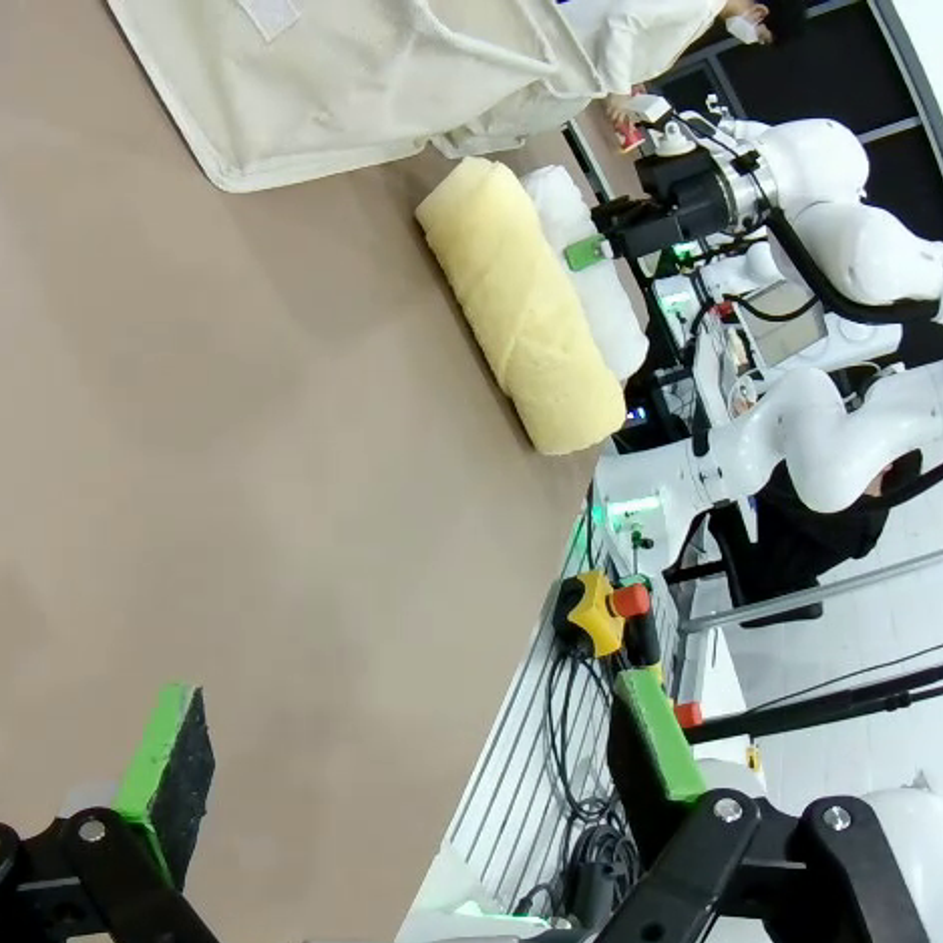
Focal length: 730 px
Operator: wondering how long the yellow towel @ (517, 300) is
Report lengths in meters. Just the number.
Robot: 0.22
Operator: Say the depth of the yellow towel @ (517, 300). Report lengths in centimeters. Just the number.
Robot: 49
